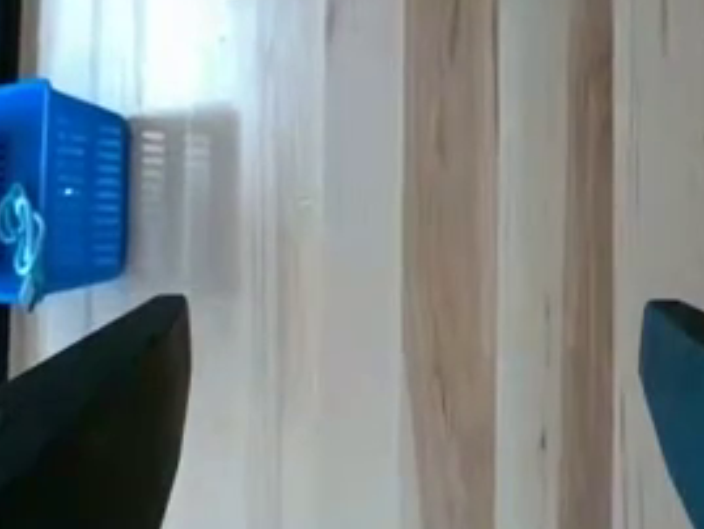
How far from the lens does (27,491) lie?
64 mm

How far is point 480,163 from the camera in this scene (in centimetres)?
31.9

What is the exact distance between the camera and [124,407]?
0.270ft

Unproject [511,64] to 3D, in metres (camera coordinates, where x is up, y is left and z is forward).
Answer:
(0.074, -0.059, 0.311)

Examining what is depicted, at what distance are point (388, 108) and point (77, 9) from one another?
10.12 inches

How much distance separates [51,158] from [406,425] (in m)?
0.22

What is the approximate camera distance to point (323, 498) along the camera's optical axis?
0.37 metres

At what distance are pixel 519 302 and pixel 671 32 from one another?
10.6 centimetres

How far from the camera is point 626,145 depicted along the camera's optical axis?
0.928ft

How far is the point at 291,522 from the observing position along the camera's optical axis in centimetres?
38.4

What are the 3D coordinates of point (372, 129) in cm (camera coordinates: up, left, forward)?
(5.7, -0.8, 35.3)

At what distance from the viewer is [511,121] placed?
311mm

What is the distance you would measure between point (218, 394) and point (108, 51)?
21.1 cm

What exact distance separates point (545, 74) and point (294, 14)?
0.440ft

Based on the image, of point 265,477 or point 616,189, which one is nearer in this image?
point 616,189

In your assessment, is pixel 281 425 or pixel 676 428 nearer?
pixel 676 428

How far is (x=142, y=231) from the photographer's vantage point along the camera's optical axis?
0.46m

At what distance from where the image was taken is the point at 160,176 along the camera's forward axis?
0.45 meters

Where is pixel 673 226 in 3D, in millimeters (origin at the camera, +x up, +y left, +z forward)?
(13, -103, 273)

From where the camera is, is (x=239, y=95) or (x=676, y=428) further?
(x=239, y=95)

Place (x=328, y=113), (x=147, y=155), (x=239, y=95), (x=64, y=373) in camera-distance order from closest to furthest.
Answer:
(x=64, y=373)
(x=328, y=113)
(x=239, y=95)
(x=147, y=155)

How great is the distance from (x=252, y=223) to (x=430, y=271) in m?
0.10

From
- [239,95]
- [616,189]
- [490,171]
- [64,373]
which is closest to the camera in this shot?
[64,373]
